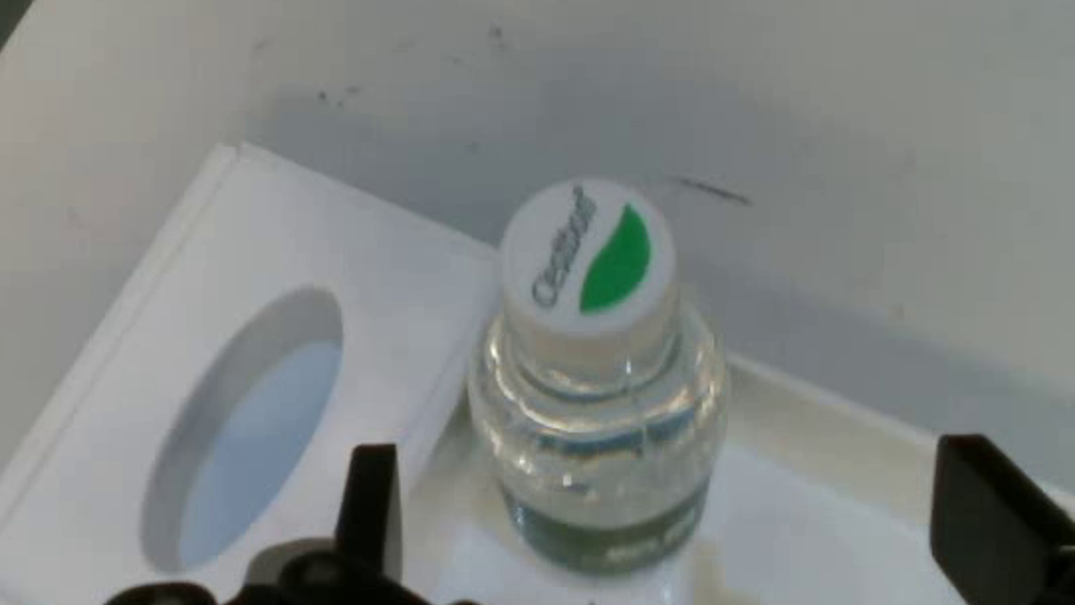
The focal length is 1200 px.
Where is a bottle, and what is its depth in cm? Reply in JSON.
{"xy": [599, 389], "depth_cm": 23.4}
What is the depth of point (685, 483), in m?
0.28
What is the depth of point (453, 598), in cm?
38.1
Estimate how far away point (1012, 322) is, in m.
0.39
